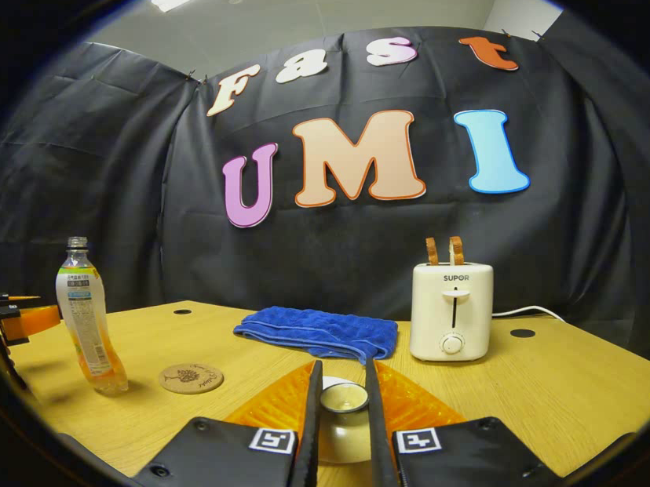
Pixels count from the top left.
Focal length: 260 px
Operator: The crumpled blue towel at 315,332 or the cream toaster at 450,310, farther from camera? Reply in plain English.
Robot: From the camera's viewpoint, the farther of the crumpled blue towel at 315,332 and the cream toaster at 450,310 is the crumpled blue towel.
Operator: Compute the depth of point 305,254 in camera coordinates. Report lengths in centimeters. Reply in plain English.
Robot: The distance from the camera to point 305,254 comes out to 81.0 centimetres.
Operator: Which is the more distant of point 338,217 and point 191,162? Reply in plain English.
Robot: Of point 338,217 and point 191,162, the one with the larger depth is point 191,162.
Operator: Report the point-to-point distance between the crumpled blue towel at 315,332 and the cream toaster at 450,310. Report lengths in centimeters. Reply in plain English.
Robot: Taking depth into account, the crumpled blue towel at 315,332 and the cream toaster at 450,310 are 26.1 centimetres apart.
Operator: Would point 334,125 be more than 60 centimetres from the camera in this shot? Yes or no?
Robot: yes
Operator: Depth of point 475,96 from the viewer (centimeters)? Reply in plain English.
Robot: The z-distance from the camera to point 475,96 is 58.6 centimetres.
